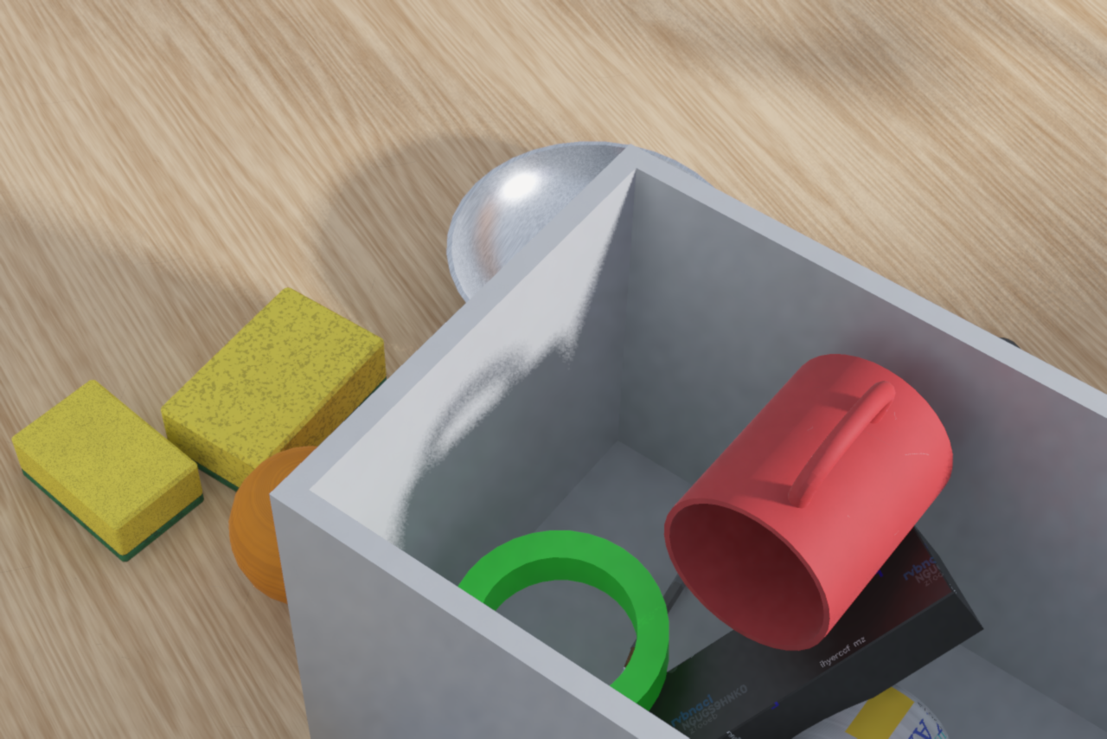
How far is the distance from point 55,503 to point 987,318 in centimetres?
55.1

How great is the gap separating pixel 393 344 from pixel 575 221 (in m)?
0.26

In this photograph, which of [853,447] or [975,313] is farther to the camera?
[975,313]

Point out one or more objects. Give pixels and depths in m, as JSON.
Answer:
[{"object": "mug", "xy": [809, 501], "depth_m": 0.821}]

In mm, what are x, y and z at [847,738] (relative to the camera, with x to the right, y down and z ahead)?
(136, 170, 904)

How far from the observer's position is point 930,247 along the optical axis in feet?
3.95

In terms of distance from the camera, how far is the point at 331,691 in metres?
0.92

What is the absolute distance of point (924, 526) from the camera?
97.6 cm

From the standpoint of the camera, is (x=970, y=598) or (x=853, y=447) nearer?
(x=853, y=447)

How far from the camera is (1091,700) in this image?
983 millimetres

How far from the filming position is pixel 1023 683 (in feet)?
3.31

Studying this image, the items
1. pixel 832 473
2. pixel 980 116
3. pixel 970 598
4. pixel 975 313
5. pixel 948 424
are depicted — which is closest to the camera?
pixel 832 473

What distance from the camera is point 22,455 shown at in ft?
3.49

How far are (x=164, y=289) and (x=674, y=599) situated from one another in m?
0.37

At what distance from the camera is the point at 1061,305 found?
117.7 centimetres

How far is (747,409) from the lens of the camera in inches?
39.63

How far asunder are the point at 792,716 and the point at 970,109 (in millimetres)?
527

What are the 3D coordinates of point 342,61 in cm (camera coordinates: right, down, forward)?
(-14.1, -20.5, 130.2)
